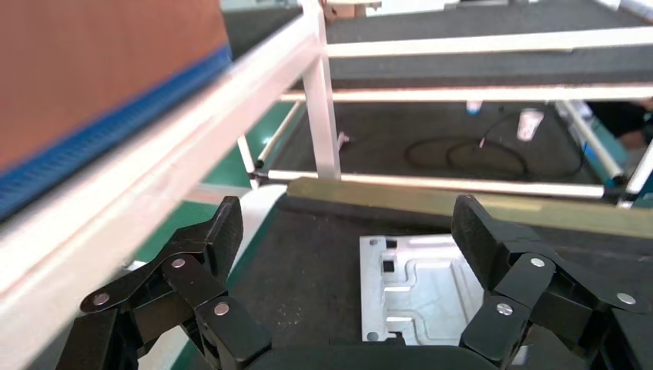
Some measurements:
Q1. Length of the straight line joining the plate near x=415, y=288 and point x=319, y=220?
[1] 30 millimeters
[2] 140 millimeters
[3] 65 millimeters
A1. [2]

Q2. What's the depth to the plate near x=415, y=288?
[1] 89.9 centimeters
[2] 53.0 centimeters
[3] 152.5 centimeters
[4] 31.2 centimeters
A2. [4]

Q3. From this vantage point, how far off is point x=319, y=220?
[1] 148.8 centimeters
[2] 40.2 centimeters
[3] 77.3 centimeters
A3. [2]

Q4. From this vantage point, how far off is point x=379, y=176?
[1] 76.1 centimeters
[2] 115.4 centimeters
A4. [2]

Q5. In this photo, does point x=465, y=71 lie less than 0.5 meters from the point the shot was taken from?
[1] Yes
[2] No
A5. [2]

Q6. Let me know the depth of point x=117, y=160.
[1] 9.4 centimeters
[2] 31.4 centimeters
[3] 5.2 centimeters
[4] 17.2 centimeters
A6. [4]

